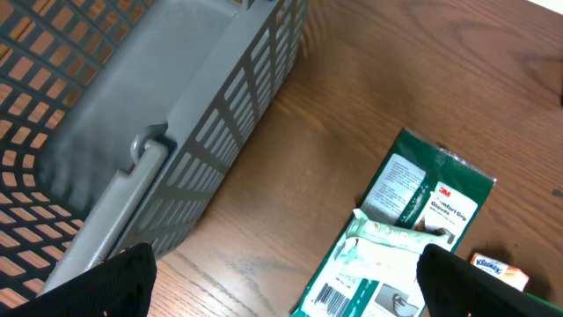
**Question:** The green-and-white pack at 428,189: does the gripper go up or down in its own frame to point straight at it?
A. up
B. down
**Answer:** B. down

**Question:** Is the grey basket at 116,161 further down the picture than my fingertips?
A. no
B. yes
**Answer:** A. no

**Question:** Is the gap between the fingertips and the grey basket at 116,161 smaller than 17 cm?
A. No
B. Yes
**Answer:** A. No

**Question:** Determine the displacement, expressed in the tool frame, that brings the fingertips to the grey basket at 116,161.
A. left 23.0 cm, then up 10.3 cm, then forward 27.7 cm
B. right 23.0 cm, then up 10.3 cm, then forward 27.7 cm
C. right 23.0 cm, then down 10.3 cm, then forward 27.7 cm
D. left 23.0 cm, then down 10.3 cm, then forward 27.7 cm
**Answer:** D. left 23.0 cm, then down 10.3 cm, then forward 27.7 cm

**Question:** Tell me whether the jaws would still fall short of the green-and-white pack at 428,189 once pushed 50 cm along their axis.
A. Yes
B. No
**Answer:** B. No

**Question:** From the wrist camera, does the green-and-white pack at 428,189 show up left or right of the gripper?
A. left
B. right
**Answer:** B. right

